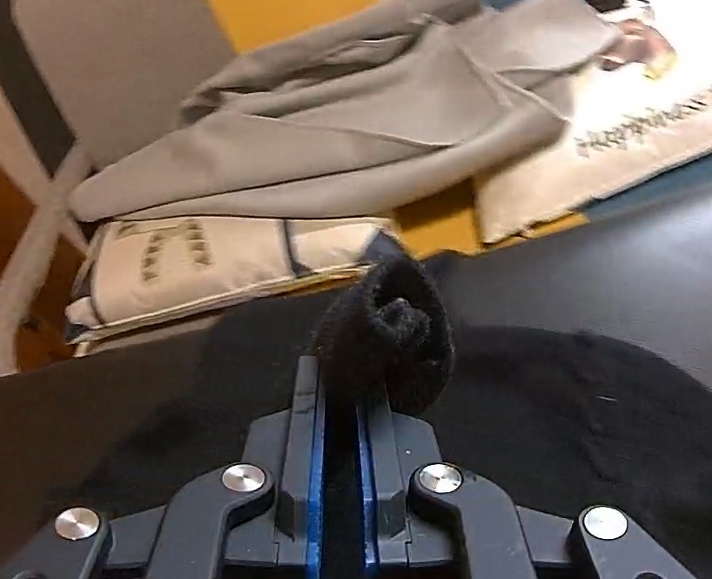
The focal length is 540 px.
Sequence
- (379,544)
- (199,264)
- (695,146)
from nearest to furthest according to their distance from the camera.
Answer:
(379,544), (695,146), (199,264)

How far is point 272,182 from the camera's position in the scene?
25.33 inches

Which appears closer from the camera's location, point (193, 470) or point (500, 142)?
point (193, 470)

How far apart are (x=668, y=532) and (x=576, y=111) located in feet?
1.516

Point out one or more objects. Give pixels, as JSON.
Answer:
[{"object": "rolled sleeve cuff", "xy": [392, 323]}]

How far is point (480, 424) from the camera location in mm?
280

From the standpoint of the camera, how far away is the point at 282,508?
7.8cm

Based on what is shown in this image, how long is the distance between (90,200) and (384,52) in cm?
52.1

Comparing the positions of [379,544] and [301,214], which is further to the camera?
[301,214]

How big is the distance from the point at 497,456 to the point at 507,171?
38.7cm

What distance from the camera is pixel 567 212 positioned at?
1.863 feet

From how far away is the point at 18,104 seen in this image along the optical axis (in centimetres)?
92.0

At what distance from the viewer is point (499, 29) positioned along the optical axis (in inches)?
23.55

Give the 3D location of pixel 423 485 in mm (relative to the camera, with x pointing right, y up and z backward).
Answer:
(11, -31, -80)

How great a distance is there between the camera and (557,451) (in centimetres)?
25.2

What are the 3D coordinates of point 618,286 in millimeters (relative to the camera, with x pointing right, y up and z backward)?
(163, -2, -304)

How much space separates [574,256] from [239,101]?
1.744ft

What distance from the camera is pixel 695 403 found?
0.239 meters
